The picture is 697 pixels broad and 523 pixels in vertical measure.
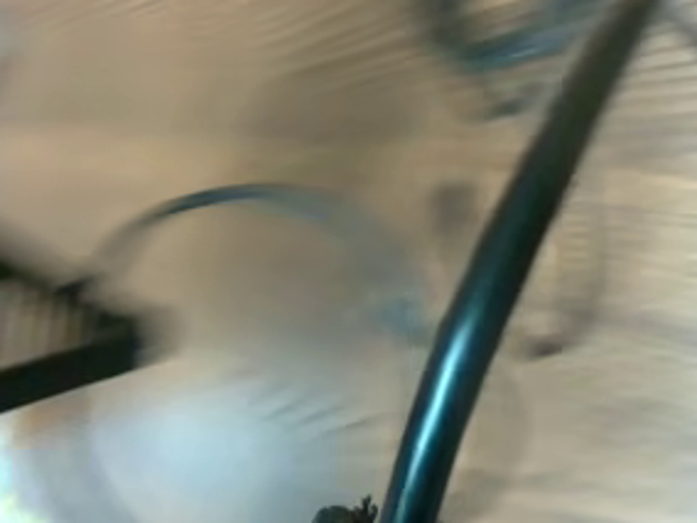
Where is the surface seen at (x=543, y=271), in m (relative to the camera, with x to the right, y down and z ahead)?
(0.097, 0.005, 0.387)

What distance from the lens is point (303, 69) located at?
0.496 m

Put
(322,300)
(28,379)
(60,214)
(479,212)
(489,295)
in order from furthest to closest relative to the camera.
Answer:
(60,214) → (322,300) → (479,212) → (28,379) → (489,295)

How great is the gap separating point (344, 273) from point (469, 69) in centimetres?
14.8

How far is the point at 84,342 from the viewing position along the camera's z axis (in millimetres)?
259

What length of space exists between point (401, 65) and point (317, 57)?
2.72 inches

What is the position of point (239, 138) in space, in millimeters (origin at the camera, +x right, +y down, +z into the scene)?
(-73, -84, 548)

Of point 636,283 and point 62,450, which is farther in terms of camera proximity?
point 62,450

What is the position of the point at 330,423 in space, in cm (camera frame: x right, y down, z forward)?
(-1.1, 10.3, 51.1)

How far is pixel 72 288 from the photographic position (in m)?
0.259

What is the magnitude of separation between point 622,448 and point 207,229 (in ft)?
1.102

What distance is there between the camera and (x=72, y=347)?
0.257 m

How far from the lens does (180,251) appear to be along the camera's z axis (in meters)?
0.614

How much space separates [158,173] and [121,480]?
284mm

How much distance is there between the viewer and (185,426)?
0.634 m

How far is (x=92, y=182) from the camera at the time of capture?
70.0 cm

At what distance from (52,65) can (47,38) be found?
26mm

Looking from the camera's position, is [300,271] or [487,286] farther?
[300,271]

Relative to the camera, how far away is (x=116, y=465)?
0.724 m

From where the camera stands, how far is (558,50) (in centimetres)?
36.8

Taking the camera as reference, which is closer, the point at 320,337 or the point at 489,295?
the point at 489,295

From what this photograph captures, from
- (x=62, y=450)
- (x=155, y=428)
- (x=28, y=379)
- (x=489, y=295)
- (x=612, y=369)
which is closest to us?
(x=489, y=295)

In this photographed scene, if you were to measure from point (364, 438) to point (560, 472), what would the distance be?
0.451 feet
